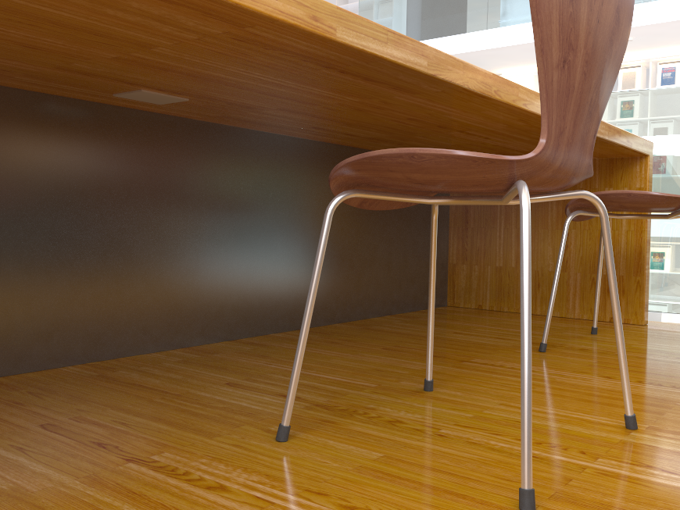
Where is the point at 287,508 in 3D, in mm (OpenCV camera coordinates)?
(-57, 272, 748)

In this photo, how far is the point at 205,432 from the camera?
1.01m

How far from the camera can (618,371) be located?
5.02 ft

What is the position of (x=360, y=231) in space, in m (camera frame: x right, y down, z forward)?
(0.07, -0.08, 2.25)

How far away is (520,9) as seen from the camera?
7632mm

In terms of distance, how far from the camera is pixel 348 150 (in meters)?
2.18

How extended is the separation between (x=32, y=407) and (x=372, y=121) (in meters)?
0.97

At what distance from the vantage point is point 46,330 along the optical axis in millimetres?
1398

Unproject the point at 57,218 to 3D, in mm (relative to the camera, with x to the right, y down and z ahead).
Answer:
(-576, -75, 1406)

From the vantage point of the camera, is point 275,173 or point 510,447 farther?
point 275,173

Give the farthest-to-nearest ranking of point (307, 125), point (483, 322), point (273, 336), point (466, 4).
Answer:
point (466, 4) > point (483, 322) > point (273, 336) > point (307, 125)

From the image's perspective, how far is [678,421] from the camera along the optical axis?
1.14m

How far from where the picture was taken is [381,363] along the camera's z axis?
5.09 feet

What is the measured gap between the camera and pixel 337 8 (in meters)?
0.94

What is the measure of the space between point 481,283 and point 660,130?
812 mm

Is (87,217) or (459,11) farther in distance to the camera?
(459,11)

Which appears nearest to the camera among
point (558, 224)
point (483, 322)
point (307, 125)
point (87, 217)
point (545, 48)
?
point (545, 48)

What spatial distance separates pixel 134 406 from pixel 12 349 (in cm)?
37

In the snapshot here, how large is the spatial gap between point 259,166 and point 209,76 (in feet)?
2.23

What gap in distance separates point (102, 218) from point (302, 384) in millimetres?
572

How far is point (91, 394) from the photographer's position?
47.9 inches

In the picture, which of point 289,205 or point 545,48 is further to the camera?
point 289,205

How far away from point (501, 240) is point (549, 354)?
926 millimetres
